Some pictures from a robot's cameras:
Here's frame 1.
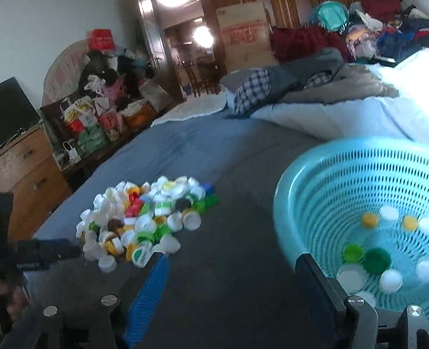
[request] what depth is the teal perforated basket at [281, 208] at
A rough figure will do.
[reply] 22 cm
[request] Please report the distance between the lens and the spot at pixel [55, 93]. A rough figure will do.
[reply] 137 cm
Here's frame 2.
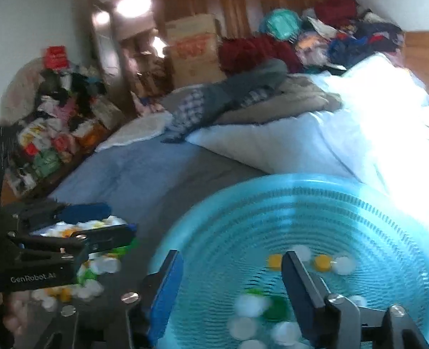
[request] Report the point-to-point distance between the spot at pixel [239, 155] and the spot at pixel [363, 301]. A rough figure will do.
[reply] 52 cm
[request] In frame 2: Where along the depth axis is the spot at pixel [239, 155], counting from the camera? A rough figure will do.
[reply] 67 cm
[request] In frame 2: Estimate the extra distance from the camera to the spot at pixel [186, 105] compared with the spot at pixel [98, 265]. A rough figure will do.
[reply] 52 cm
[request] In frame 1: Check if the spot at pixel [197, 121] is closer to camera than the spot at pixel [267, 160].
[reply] No
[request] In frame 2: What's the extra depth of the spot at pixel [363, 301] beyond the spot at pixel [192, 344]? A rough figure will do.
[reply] 3 cm
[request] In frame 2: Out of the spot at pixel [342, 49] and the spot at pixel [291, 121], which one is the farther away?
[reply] The spot at pixel [342, 49]
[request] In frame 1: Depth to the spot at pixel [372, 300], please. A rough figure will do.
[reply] 17 cm
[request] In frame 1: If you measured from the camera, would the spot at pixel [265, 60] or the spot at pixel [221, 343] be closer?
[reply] The spot at pixel [221, 343]
